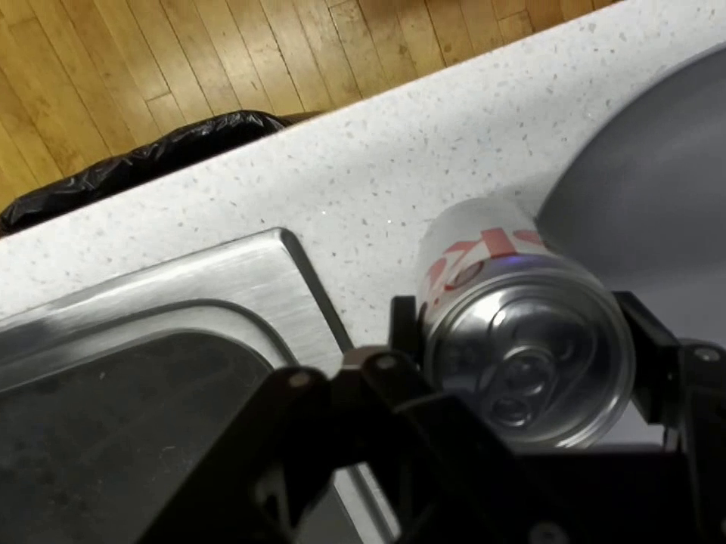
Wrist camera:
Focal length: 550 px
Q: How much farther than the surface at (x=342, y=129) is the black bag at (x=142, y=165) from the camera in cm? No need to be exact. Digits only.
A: 38
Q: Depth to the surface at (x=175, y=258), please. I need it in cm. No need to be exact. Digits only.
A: 30
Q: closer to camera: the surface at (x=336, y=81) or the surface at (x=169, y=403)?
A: surface at (x=169, y=403)
